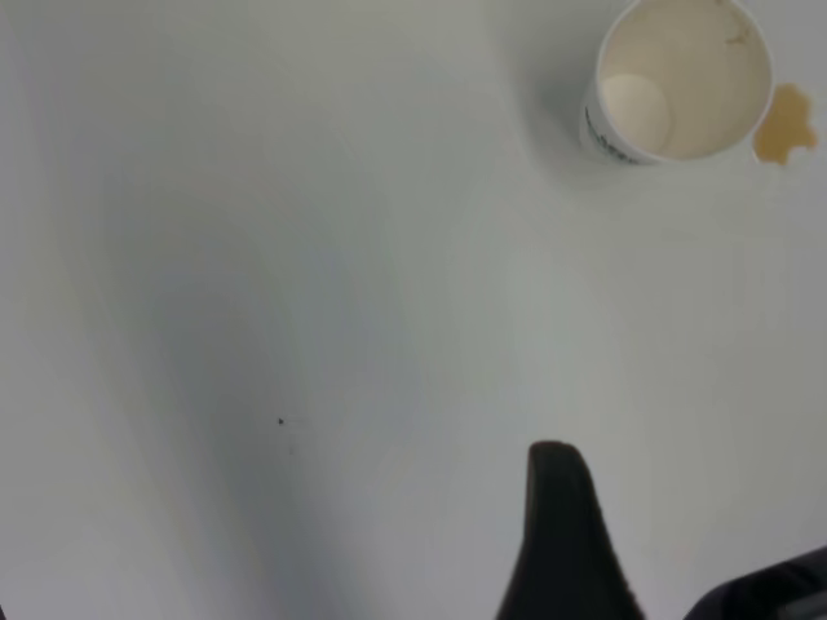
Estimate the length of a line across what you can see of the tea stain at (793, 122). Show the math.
True size ≈ 4.7 cm
Edge pixels: (776, 161), (806, 96)
Apparent size = √((806 − 776)² + (161 − 96)²) = 72 px
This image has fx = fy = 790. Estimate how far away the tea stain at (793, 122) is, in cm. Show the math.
Depth = focal length × true size ÷ apparent size = 790 × 4.7 ÷ 72 = 51.6 cm
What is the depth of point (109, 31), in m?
0.51
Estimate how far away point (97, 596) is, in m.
0.52
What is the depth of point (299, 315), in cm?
51.9
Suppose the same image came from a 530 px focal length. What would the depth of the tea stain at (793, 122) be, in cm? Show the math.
Depth = focal length × true size ÷ apparent size = 530 × 4.7 ÷ 72 = 34.6 cm
